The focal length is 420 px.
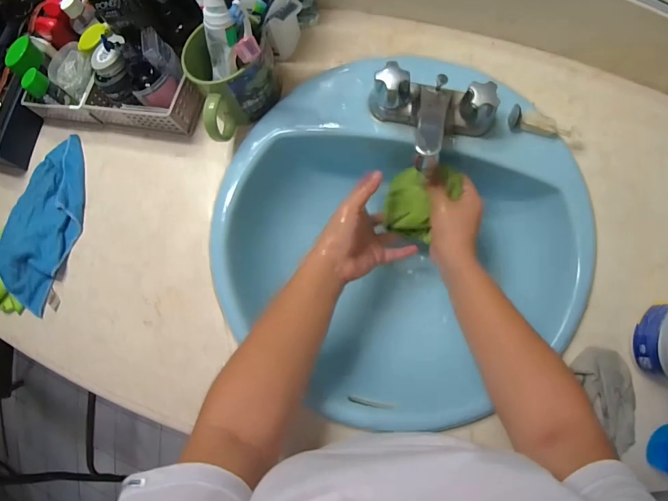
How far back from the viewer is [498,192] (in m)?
0.527

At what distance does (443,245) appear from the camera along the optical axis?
43.0 centimetres

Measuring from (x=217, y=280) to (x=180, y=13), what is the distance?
0.349 m

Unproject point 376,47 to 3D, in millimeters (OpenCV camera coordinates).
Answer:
(50, -278, 525)

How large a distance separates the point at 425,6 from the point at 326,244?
1.165 ft

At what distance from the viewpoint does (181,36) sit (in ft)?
1.546

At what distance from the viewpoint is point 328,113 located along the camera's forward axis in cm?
50.1

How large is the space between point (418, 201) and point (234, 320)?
0.833 feet

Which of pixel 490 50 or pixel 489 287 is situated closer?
pixel 489 287

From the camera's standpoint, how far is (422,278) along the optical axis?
57.2 centimetres

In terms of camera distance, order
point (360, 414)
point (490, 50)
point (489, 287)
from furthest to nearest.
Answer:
point (490, 50), point (360, 414), point (489, 287)

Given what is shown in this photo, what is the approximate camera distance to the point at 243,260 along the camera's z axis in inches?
19.36

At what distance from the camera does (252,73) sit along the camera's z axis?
1.421ft

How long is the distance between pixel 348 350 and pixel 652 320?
37.7 cm

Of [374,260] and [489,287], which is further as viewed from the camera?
[374,260]

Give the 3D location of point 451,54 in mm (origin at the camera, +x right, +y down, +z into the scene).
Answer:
(152, -268, 510)

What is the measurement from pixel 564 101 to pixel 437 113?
223mm

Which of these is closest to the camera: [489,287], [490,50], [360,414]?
[489,287]

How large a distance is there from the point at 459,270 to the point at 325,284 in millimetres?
137

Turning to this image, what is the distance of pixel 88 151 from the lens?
55.9cm

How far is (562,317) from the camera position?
17.05 inches

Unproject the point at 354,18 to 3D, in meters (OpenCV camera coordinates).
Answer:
(0.018, -0.330, 0.536)
